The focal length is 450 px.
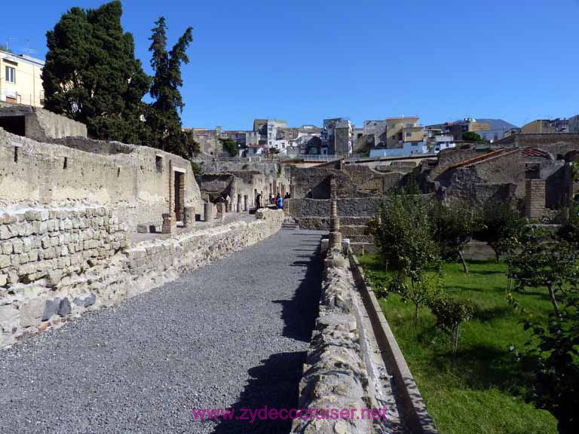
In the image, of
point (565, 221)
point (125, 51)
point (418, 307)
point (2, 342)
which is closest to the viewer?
point (2, 342)

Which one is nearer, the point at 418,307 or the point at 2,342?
the point at 2,342

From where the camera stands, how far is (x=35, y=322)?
16.2 ft

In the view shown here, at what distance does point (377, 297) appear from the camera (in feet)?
27.2

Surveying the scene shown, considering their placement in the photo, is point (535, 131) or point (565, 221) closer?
point (565, 221)

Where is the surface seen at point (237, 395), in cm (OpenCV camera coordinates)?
(-44, 149, 375)

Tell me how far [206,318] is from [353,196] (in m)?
29.4

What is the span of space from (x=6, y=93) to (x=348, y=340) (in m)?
41.9

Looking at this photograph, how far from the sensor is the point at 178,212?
24.2 metres

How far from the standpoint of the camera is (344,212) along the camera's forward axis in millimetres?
29891

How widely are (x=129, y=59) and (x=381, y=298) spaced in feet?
88.3

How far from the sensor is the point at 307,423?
2469 millimetres

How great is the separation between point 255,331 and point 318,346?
2038 millimetres

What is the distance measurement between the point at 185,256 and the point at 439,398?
604cm

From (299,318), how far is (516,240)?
17.4ft

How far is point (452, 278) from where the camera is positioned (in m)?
13.8

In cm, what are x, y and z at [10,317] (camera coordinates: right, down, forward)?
(-284, 103, 458)

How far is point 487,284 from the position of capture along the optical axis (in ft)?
42.3

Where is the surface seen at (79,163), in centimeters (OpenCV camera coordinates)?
(-719, -182, 1538)

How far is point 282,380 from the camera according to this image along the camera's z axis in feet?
13.5

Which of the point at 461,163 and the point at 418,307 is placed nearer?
the point at 418,307

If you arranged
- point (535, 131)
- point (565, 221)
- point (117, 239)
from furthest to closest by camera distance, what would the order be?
point (535, 131) > point (565, 221) > point (117, 239)

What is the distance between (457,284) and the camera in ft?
41.6
